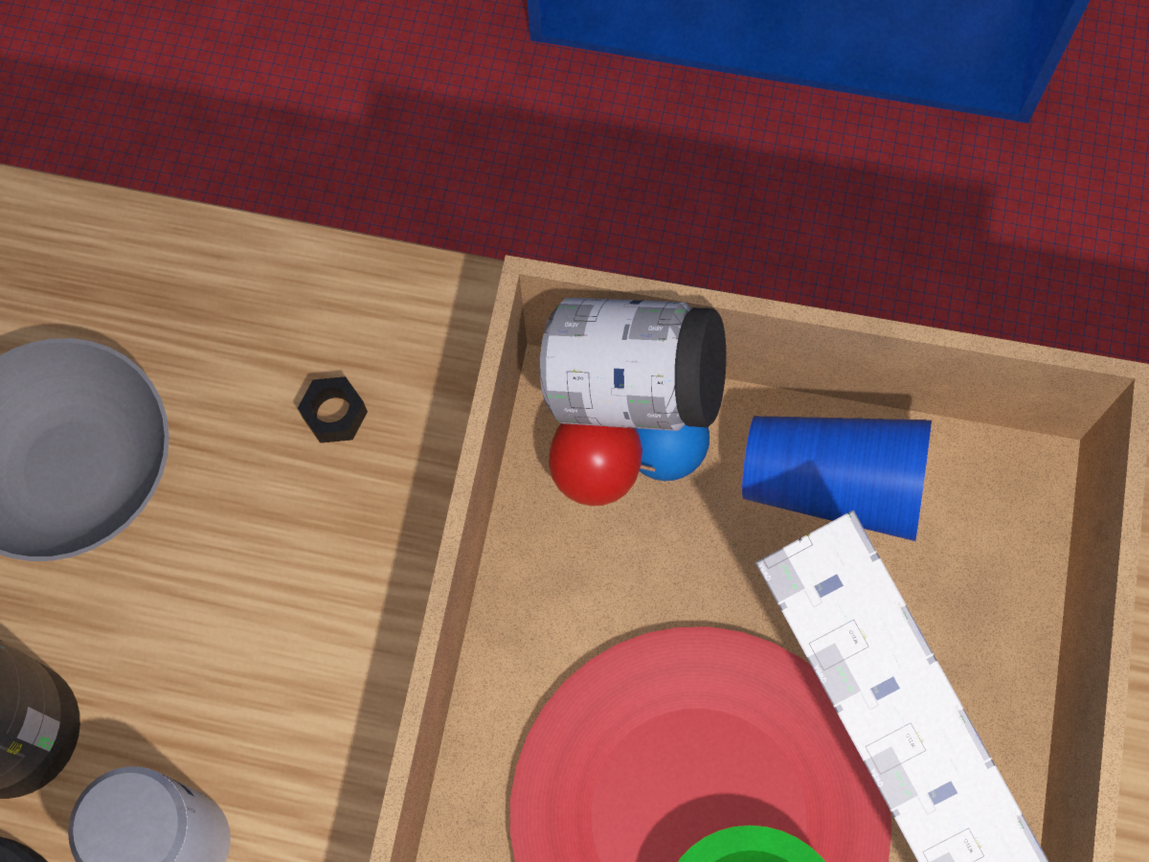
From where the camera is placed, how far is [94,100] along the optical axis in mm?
2102

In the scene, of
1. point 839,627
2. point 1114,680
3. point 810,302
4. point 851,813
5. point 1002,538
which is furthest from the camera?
point 810,302

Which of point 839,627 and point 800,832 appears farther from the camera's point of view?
point 800,832

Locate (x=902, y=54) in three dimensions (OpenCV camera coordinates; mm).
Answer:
(422, -485, 2090)

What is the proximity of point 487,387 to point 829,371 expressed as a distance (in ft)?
0.76

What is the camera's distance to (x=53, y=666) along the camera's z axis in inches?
41.38

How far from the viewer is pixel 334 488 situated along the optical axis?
3.566 ft

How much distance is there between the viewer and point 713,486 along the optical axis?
1.08 meters

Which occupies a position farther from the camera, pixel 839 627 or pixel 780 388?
pixel 780 388

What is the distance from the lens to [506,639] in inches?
41.32

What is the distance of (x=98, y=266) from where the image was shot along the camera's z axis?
1.14 m

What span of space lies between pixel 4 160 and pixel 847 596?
1565 millimetres

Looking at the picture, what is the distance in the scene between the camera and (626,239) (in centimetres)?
202.8

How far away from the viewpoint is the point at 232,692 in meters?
1.04

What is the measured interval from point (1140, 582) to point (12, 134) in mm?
1575

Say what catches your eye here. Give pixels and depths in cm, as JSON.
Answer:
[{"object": "nut", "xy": [326, 393], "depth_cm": 109.6}, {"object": "bowl", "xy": [75, 447], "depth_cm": 109.4}]

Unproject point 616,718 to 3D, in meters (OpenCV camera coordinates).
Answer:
(0.026, 0.182, 1.024)

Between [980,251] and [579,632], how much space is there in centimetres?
114.4
